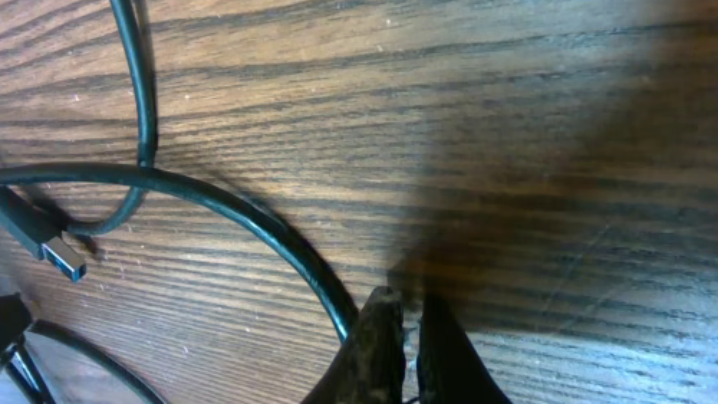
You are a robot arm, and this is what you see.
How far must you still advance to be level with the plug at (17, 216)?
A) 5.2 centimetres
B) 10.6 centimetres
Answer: A) 5.2 centimetres
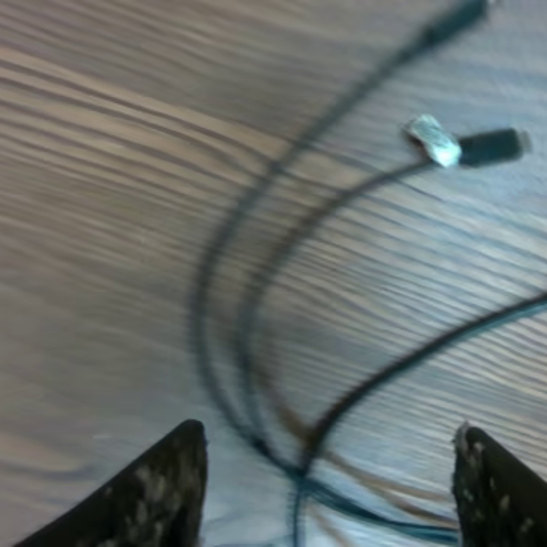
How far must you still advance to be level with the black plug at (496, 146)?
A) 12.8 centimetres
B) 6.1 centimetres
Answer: A) 12.8 centimetres
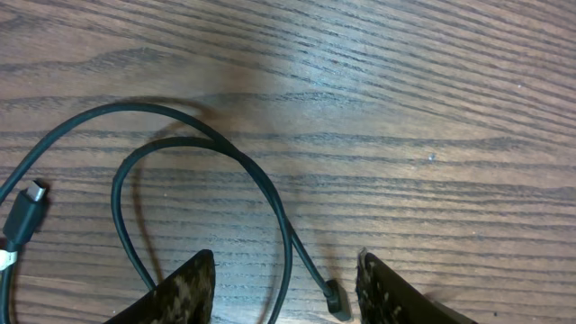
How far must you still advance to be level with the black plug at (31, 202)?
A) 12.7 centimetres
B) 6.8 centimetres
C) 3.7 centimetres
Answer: C) 3.7 centimetres
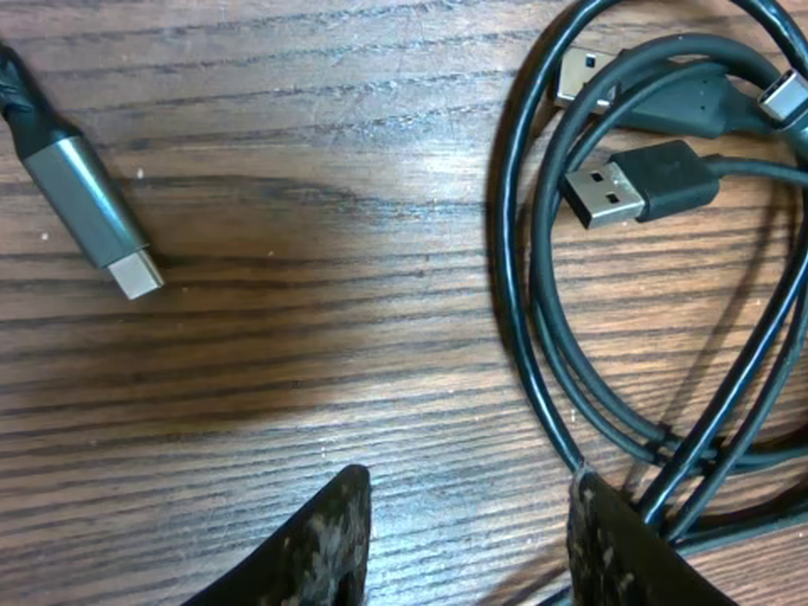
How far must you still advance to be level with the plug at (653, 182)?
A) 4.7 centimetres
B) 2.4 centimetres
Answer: A) 4.7 centimetres
